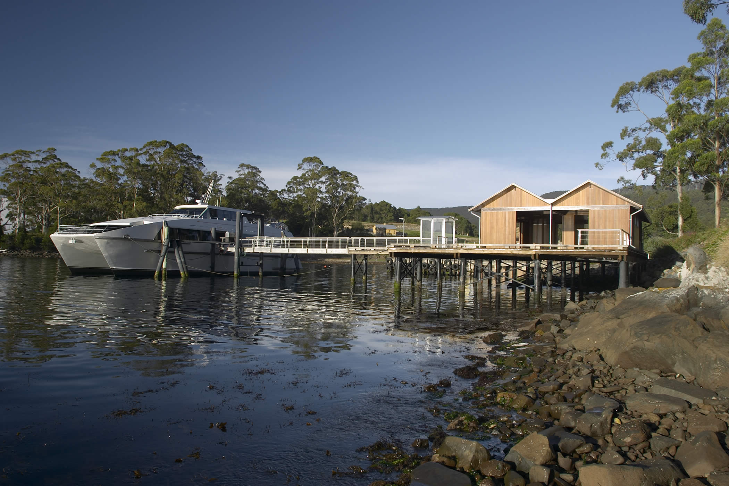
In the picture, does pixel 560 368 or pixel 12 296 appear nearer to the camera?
pixel 560 368

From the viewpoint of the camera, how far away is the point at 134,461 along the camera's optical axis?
667 centimetres

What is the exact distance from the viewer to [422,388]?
10188 millimetres

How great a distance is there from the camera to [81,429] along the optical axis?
7.70m

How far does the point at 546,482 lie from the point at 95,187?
74.1 metres

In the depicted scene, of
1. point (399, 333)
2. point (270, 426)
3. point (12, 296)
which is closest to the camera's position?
point (270, 426)

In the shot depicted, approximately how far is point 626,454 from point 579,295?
24.5 m

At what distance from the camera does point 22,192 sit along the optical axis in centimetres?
6781

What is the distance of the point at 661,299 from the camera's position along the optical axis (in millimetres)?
12766

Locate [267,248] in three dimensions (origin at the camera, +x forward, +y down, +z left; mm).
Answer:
(39812, 442, 8493)

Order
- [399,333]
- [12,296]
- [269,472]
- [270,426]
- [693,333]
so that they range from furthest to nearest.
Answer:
[12,296], [399,333], [693,333], [270,426], [269,472]

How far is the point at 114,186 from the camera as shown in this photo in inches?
2650

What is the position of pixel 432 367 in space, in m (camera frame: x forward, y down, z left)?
(12.02, 3.29, -1.80)

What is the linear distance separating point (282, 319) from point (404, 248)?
9.98m

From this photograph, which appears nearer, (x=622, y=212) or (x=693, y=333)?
(x=693, y=333)

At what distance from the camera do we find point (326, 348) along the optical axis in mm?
14258

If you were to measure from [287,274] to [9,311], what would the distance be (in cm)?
3011

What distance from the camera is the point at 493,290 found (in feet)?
123

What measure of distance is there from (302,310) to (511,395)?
14.7 m

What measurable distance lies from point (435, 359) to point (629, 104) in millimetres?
42582

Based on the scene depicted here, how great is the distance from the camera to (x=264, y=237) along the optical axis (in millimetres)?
40062

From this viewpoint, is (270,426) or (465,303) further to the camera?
(465,303)

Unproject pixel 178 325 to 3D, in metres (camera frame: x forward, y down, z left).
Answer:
(17.14, 3.13, 7.04)
